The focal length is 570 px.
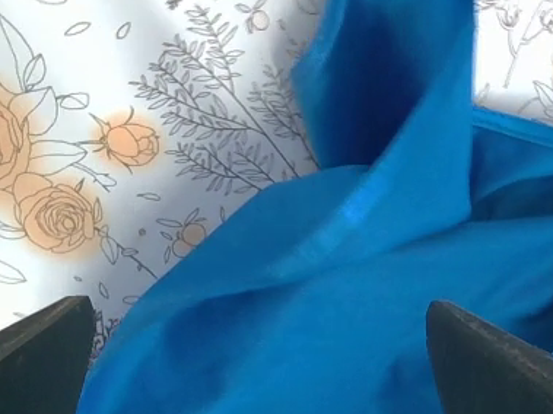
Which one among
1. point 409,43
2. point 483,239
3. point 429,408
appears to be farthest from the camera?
point 429,408

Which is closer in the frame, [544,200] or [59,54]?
[59,54]

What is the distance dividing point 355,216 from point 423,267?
0.071m

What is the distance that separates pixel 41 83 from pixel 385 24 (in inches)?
5.04

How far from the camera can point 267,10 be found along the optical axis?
21.4 cm

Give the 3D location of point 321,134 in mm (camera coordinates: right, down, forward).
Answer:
(18, -28, 226)

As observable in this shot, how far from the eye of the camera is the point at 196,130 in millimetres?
219

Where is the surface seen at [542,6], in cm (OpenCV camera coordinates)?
(11.2, -8.5, 24.9)

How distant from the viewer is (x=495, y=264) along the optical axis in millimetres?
246

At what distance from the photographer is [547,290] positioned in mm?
253

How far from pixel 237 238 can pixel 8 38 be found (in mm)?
101

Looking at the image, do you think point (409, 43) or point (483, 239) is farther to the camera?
point (483, 239)

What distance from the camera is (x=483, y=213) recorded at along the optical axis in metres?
0.265

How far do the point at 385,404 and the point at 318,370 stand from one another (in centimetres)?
5.1

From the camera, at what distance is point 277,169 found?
0.235 metres

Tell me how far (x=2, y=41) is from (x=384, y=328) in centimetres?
19.5

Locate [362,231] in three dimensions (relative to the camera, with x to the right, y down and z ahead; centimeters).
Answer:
(2.9, 0.8, 19.1)

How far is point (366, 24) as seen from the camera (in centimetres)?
22.2

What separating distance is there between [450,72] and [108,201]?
0.131 metres

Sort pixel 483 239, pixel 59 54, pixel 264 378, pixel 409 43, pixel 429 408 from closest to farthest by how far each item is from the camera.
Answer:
pixel 59 54, pixel 409 43, pixel 483 239, pixel 264 378, pixel 429 408

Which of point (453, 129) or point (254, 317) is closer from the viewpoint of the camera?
point (453, 129)

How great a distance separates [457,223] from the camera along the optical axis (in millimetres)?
228

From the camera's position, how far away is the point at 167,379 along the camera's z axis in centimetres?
25.0
